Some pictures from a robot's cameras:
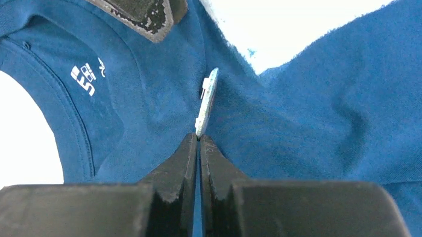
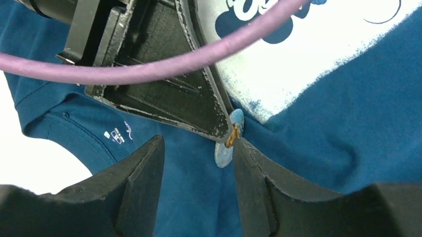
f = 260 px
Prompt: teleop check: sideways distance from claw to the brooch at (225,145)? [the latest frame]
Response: 1.8 cm to the right

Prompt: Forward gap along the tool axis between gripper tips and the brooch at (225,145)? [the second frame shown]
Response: Approximately 1.0 cm

